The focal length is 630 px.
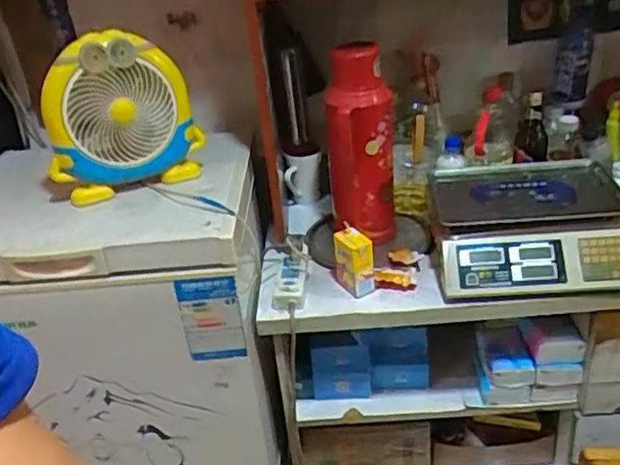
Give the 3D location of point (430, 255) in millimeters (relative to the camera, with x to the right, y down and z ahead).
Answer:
(225, 43, 1184)

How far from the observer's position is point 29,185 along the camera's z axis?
115.9 cm

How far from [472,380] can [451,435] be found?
0.487ft

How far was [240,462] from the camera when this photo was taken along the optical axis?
1132 mm

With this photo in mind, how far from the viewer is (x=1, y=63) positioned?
1.330m

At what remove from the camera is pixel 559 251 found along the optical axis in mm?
1058

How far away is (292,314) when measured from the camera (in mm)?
1080

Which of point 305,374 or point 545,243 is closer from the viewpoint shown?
point 545,243

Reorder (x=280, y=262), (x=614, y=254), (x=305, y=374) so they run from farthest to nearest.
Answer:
(x=305, y=374), (x=280, y=262), (x=614, y=254)

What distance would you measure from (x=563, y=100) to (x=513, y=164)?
0.224 meters

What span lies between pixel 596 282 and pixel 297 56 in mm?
664

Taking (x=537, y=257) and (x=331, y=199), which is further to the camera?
(x=331, y=199)

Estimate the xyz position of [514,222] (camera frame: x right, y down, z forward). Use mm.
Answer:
(347, -17, 1076)

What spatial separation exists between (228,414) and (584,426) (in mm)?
677

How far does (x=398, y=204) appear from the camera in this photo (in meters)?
1.370

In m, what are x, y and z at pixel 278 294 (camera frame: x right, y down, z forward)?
(-0.055, 0.108, 1.097)

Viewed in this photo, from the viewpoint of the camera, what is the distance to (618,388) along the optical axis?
114.5 cm

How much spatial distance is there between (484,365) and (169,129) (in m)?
0.729

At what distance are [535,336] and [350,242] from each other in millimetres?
375

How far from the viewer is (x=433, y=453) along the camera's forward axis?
1353 millimetres

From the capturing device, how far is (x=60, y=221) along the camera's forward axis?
108.3 centimetres

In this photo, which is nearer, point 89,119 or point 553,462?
point 89,119

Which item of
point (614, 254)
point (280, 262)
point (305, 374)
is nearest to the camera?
point (614, 254)
